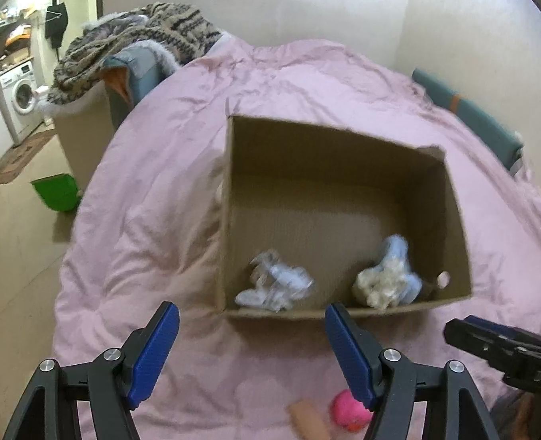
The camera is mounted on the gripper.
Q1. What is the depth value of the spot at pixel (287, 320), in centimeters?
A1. Close to 24.5 centimeters.

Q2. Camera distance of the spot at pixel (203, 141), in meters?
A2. About 0.446 meters.

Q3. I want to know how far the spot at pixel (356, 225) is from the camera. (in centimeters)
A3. The camera is 31.9 centimeters from the spot at pixel (356, 225).

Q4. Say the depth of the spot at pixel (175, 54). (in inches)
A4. It's about 22.0 inches away.

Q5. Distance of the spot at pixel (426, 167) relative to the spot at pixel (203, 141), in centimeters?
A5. 38.6 centimeters

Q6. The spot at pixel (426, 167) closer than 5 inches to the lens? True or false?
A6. False

